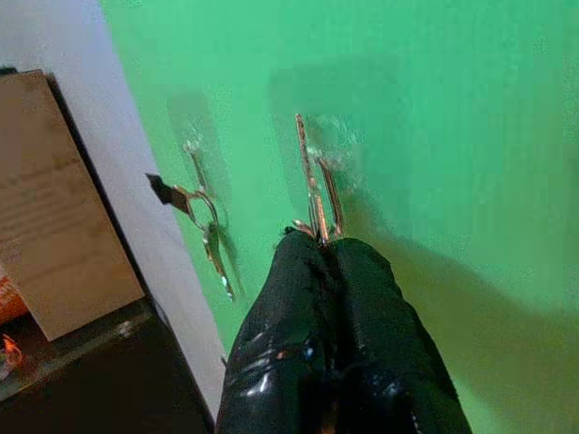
(1) Distance of point (25,147) from the lens, in cm? Return JSON.
Solution: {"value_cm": 53.9}
(2) Distance of point (101,338) from the lens, in cm? Return JSON.
Solution: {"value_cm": 60.8}
(3) Distance of point (63,134) from the lens, in cm? Return JSON.
Solution: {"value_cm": 56.0}
(4) Distance of the silver key near (309,182) from the lens, in cm? Return JSON.
Solution: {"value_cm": 11.8}
